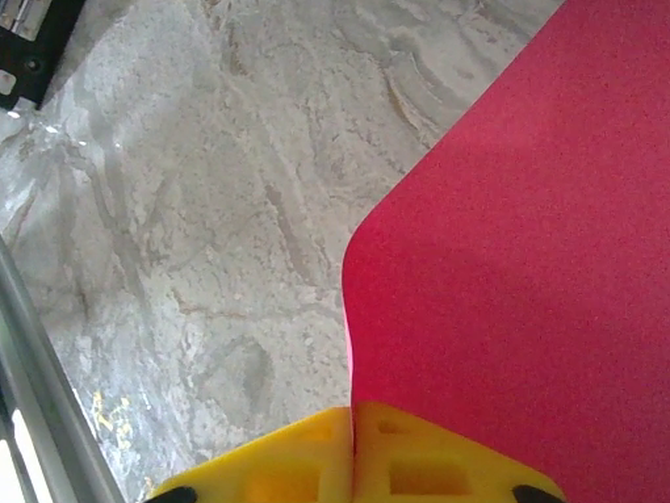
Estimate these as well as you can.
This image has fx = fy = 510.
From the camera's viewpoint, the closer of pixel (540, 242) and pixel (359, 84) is pixel (540, 242).
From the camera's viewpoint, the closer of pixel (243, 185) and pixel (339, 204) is pixel (339, 204).
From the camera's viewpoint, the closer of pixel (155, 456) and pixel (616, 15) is pixel (616, 15).
